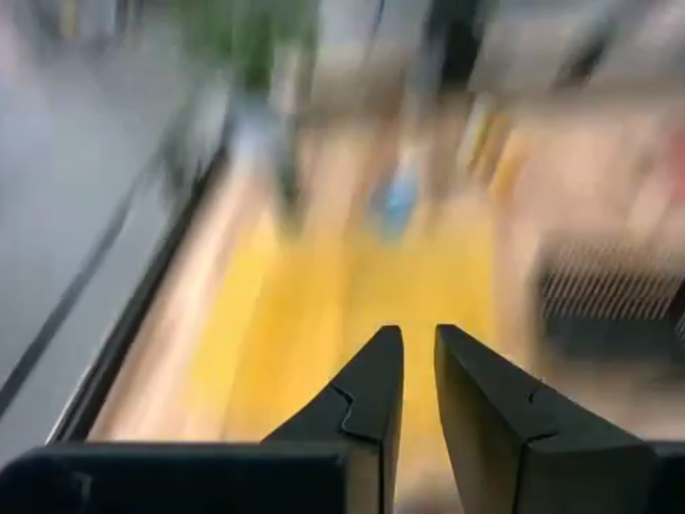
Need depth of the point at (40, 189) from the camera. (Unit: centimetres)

~252.9 centimetres.

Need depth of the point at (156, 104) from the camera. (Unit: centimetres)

~290.2 centimetres.

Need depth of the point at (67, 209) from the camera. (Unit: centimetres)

~234.2 centimetres.

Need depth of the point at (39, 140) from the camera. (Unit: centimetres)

~288.5 centimetres.

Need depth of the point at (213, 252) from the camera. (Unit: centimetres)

~58.4 centimetres.

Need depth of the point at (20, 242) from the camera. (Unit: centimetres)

~224.9 centimetres.

